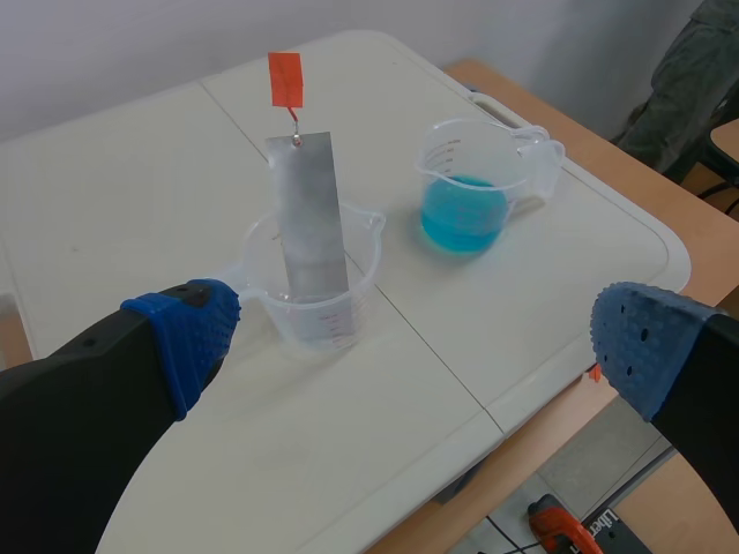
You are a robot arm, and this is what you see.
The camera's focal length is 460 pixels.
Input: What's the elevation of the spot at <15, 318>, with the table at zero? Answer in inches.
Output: 0.0
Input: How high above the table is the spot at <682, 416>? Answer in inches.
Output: 9.1
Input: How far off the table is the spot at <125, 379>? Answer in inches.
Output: 9.4
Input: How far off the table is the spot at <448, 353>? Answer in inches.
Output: 0.0
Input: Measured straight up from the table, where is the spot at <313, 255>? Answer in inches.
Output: 2.3
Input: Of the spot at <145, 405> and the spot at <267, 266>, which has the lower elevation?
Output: spot at <267, 266>
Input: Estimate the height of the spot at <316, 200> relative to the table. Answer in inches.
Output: 3.5
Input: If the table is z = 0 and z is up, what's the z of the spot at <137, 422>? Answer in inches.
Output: 9.0
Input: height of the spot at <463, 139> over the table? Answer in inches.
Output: 2.4
